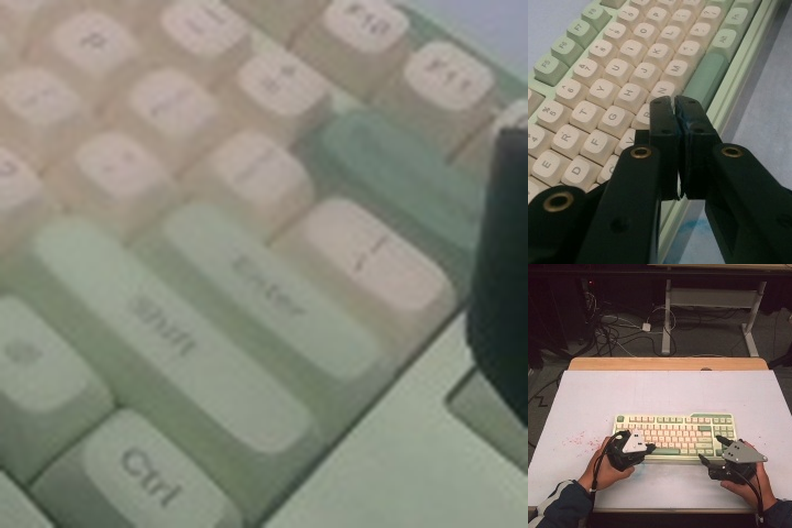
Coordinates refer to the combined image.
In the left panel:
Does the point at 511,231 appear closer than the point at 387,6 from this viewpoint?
Yes

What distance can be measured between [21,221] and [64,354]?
24 mm

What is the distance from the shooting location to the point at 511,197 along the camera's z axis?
10.0 cm

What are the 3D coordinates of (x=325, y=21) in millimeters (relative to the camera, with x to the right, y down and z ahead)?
(11, -47, 200)

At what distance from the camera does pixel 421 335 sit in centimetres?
16.6

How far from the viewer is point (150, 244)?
15.8 centimetres

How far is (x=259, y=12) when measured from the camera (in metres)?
0.20

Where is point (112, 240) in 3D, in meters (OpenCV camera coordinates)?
(-0.023, -0.004, 0.153)

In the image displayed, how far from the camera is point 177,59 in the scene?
0.18 meters

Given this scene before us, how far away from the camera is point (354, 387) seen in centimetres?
15.3

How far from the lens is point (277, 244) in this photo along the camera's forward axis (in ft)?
0.55

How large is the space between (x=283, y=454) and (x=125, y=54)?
0.256 feet

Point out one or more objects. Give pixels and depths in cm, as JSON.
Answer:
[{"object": "Ctrl key", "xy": [150, 492], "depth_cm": 13.0}]

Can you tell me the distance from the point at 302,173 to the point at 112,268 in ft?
0.14

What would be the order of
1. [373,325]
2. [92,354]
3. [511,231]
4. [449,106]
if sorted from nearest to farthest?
[511,231], [92,354], [373,325], [449,106]

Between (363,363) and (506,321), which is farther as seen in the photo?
(363,363)

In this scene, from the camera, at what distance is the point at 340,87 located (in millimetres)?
199
